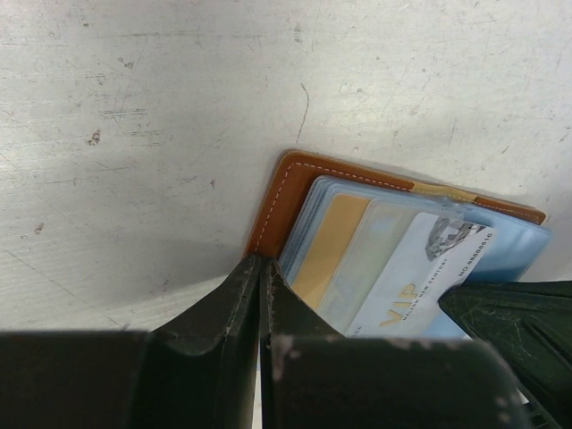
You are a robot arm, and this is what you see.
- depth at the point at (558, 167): 19.9 cm.
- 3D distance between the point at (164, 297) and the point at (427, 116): 12.2 cm.
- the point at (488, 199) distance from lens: 18.8 cm.
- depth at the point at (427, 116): 15.0 cm.
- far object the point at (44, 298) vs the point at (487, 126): The point at (487, 126).
